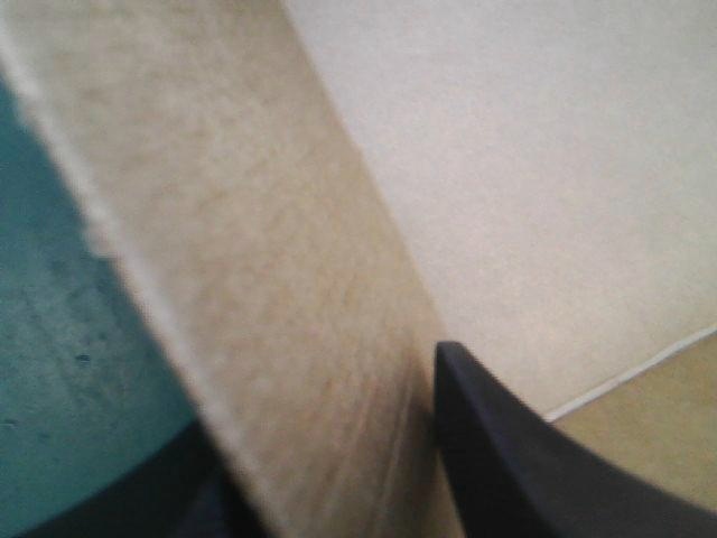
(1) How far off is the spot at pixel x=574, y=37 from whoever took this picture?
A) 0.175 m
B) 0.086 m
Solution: A)
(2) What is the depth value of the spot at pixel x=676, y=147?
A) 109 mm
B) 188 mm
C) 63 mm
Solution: B)
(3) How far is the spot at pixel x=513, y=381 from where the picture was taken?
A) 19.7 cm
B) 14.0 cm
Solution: A)
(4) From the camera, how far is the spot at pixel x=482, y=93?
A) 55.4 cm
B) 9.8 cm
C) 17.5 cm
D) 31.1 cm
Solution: C)
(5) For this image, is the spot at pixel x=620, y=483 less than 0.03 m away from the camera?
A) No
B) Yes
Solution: A)
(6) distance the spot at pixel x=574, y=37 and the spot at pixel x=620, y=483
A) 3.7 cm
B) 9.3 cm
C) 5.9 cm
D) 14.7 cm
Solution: D)
